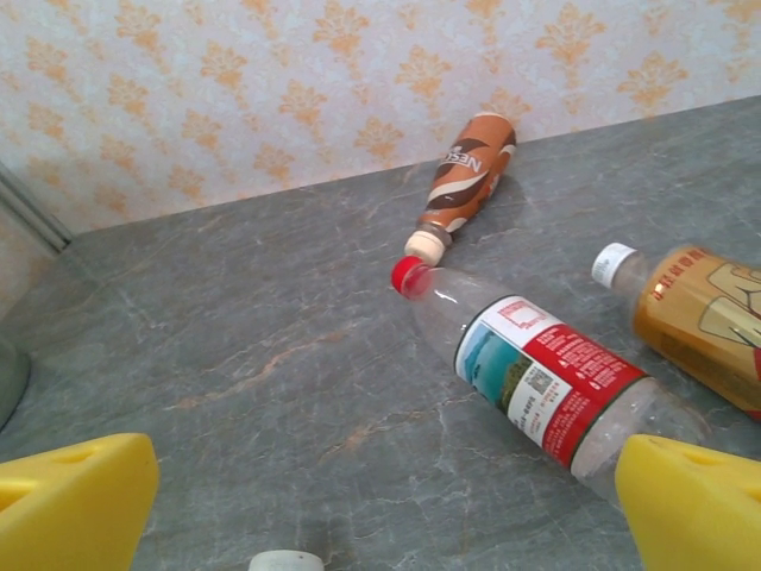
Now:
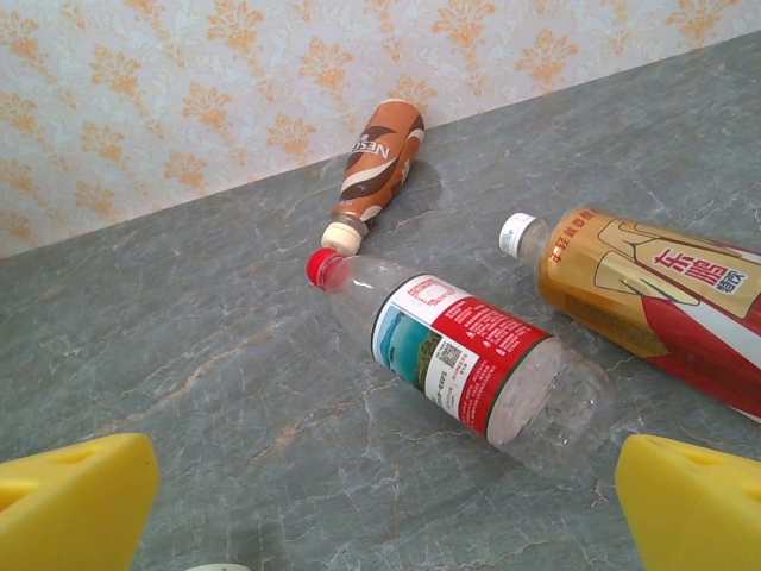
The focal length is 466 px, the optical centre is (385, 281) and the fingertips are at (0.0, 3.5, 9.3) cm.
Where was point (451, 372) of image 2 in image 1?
[539, 399]
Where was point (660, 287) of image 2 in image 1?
out of view
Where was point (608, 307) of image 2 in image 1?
[711, 353]
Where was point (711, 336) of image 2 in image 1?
out of view
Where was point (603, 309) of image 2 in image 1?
[705, 355]
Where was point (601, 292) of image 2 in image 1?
[706, 337]
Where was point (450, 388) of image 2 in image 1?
[536, 414]
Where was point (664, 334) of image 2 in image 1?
out of view
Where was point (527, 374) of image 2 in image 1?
[622, 412]
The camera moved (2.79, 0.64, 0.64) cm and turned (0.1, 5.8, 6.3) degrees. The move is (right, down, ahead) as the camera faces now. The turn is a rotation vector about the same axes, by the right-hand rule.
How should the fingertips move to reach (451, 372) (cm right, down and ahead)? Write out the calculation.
Match in image 1: (539, 399)
Lens distortion: small
Without the rotation = (539, 399) rotated by (-0.1, -5.8, -6.3) degrees = (500, 382)
Parallax in x = 500 − 451 = 49 px
Pixels from centre = 500 − 385 = 115 px
Depth = (focal length × move right − pixels from centre × move ahead) ÷ parallax = (466 × 2.79 − 115 × 0.64) ÷ 49 = (1300.14 − 73.6) ÷ 49 = 1226.54 ÷ 49 = 25.0 cm
Right of the camera = (x − centre x) × depth ÷ focal length = (451 − 385) × 25.0 ÷ 466 = 3.5 cm
Down from the camera = (y − centre y) × depth ÷ focal length = (372 − 281) × 25.0 ÷ 466 = 4.9 cm
Offset = (right, down, depth) − fingertips = (3.5, 4.9, 25.0) − (0.0, 3.5, 9.3) = (3.5, 1.4, 15.7) cm
Between the fingers? no
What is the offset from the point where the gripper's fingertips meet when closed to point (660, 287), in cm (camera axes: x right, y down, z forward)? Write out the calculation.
Match in image 1: out of view, so can't triangulate
Depth ≈ 22.5 cm
Right of the camera = (x − centre x) × depth ÷ focal length = (660 − 385) × 22.5 ÷ 466 = 13.3 cm
Down from the camera = (y − centre y) × depth ÷ focal length = (287 − 281) × 22.5 ÷ 466 = 0.3 cm
Offset = (right, down, depth) − fingertips = (13.3, 0.3, 22.5) − (0.0, 3.5, 9.3) = (13.3, -3.2, 13.2) cm
Between the fingers? no
